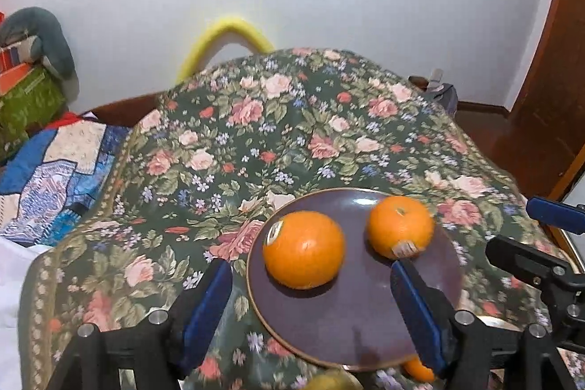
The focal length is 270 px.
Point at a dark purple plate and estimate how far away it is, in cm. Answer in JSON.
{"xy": [347, 323], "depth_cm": 20.4}
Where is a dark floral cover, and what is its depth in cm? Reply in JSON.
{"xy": [258, 132], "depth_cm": 42.1}
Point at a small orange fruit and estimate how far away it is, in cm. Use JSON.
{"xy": [303, 247], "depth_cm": 20.0}
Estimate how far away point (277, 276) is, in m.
0.202
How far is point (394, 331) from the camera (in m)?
0.194
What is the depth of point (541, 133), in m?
1.479
